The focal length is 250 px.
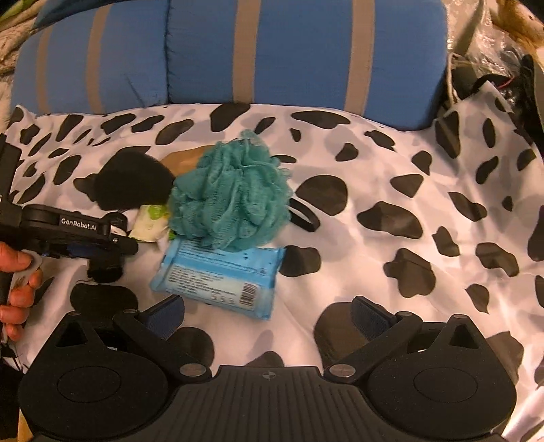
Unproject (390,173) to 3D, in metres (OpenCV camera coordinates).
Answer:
(0.181, -0.094, 0.344)

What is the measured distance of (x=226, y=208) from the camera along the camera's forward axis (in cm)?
20.4

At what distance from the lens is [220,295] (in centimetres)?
23.4

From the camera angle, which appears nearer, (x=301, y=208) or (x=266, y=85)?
(x=301, y=208)

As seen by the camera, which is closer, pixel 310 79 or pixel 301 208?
pixel 301 208

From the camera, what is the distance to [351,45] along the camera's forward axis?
0.354 m

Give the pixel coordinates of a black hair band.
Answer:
(300, 221)

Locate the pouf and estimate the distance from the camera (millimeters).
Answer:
(231, 201), 200 millimeters

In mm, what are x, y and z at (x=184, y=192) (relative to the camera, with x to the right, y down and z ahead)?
(-80, -41, 228)

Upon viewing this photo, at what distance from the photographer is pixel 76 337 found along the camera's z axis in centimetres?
6.7

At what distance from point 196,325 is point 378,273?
0.190 metres

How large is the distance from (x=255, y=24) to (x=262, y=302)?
1.565 ft

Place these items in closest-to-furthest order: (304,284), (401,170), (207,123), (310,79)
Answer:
(304,284)
(401,170)
(310,79)
(207,123)

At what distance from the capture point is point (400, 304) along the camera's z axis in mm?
226

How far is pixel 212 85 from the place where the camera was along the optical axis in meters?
0.452

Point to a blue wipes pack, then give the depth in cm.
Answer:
(221, 275), 24.7 cm

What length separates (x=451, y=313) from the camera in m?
0.212

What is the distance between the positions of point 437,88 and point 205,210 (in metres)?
0.501

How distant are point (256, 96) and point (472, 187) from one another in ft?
1.436

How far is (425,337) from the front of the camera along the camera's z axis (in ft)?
0.244
